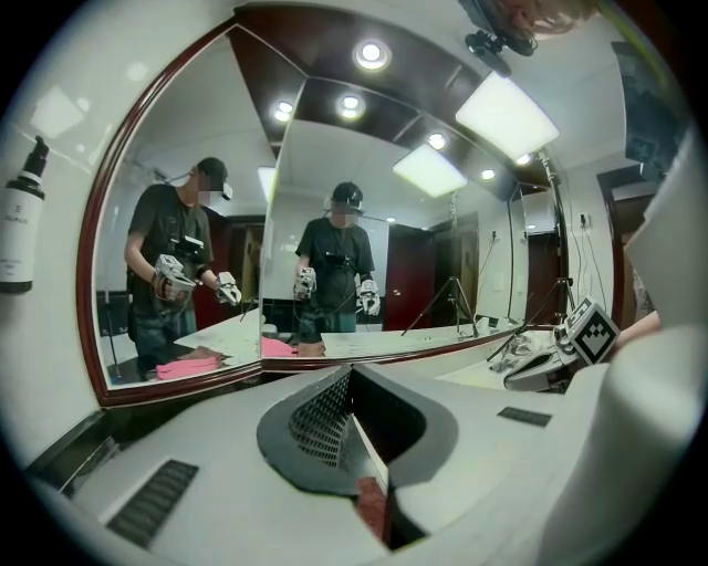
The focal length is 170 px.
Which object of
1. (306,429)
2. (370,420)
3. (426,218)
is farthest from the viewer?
(426,218)

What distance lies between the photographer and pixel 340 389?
88 millimetres

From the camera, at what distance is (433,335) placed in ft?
3.711

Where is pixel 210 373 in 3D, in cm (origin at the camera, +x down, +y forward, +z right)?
(20.5, 27.6, -30.7)

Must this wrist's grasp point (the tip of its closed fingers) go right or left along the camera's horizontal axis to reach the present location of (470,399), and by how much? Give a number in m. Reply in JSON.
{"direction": "right", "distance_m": 0.043}

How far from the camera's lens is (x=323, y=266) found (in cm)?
108.3

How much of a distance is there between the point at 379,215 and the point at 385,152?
1.059 meters

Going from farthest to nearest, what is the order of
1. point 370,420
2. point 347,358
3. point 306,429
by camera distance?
1. point 347,358
2. point 370,420
3. point 306,429

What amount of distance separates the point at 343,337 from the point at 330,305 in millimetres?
224

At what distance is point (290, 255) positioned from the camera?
5.802 feet

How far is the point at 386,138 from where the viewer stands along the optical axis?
787 mm

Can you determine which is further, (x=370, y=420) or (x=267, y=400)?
(x=370, y=420)

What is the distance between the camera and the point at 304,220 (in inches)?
71.04

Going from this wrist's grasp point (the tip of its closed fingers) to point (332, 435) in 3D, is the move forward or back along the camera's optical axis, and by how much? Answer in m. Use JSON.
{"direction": "back", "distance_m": 0.033}

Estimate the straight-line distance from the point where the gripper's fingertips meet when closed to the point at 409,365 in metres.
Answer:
0.505

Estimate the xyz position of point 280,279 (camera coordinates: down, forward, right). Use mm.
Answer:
(-13, 1741, -763)

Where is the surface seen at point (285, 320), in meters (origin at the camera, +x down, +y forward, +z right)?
(0.441, 1.757, -0.714)

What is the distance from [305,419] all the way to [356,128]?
1106 mm

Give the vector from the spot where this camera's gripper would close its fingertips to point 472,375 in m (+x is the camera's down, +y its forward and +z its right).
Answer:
(0.340, 0.434, 0.496)

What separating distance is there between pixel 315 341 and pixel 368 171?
4.917ft

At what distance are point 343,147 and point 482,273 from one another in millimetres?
1700

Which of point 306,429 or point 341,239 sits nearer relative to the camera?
point 306,429

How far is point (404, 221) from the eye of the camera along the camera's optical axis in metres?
2.133

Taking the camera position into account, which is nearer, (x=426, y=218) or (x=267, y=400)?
(x=267, y=400)

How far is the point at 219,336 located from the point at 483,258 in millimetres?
2191

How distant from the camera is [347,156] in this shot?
1215 millimetres

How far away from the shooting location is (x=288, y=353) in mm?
617
